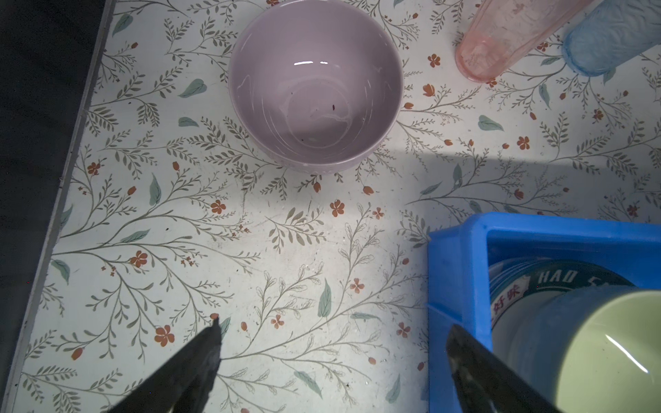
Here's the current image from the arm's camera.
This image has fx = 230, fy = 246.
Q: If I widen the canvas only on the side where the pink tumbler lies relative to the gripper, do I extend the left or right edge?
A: right
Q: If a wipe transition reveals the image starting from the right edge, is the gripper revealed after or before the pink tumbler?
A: after
